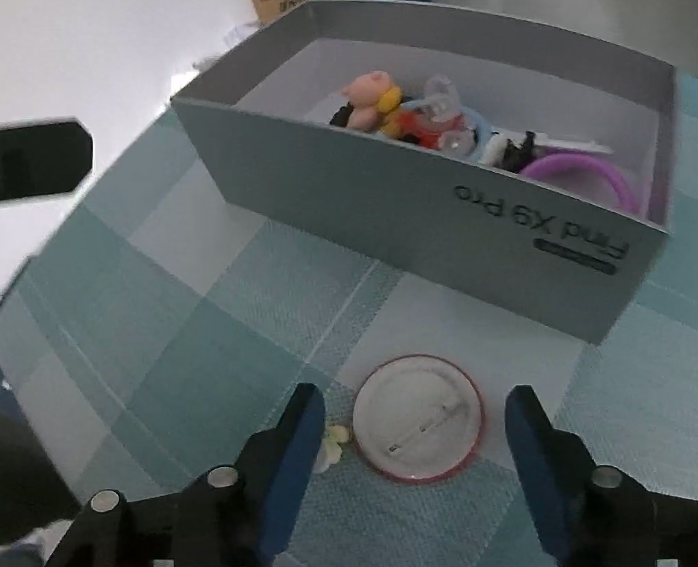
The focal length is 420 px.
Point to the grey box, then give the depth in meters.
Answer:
(440, 220), 0.122 meters

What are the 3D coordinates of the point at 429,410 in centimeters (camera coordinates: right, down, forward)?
(2.5, 4.0, 12.8)

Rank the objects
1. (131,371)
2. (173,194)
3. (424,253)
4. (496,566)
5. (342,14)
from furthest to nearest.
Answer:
(173,194) > (342,14) > (131,371) > (424,253) > (496,566)

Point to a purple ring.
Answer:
[584, 172]

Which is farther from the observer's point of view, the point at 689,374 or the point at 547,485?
the point at 689,374

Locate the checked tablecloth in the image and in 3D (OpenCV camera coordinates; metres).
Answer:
(242, 330), at (-0.043, 0.018, 0.163)

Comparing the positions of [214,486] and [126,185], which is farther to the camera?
[126,185]

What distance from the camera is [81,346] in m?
0.179

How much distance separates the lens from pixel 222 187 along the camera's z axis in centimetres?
19.4

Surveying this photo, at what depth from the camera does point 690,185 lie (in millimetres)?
149

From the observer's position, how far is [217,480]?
0.250ft

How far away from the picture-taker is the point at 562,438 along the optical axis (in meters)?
0.082

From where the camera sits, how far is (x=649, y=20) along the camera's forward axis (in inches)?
38.04

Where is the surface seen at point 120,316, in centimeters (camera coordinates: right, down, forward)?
(-11.1, 1.6, 18.2)

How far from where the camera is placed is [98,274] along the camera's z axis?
0.202 m

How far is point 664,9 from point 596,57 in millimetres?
1680

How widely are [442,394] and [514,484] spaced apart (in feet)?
0.123

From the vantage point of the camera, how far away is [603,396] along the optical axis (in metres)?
0.117

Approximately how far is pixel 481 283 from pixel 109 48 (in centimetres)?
102.5

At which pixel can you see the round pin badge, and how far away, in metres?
[418, 417], 0.127 metres

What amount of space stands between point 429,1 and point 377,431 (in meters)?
1.425
